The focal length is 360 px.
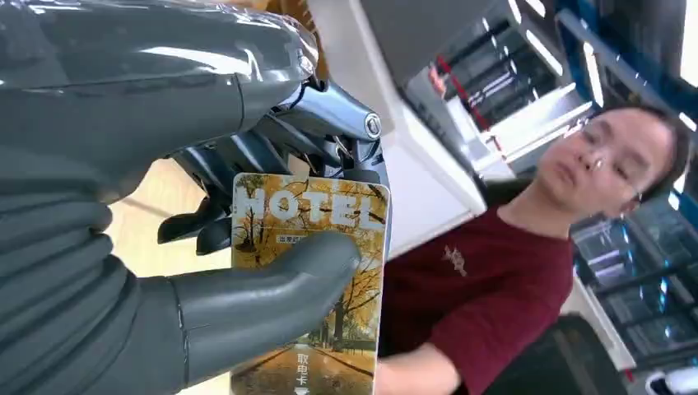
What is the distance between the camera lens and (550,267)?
1.997ft

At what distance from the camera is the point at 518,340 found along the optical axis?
55.2 centimetres

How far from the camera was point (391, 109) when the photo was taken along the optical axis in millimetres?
369

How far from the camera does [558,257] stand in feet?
2.024

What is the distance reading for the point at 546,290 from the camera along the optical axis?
0.588 m

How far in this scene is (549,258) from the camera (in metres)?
0.614

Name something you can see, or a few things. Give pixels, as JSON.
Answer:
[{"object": "hotel card", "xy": [362, 306]}]

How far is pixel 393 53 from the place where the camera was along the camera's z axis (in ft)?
1.282

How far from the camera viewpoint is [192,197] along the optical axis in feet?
1.407
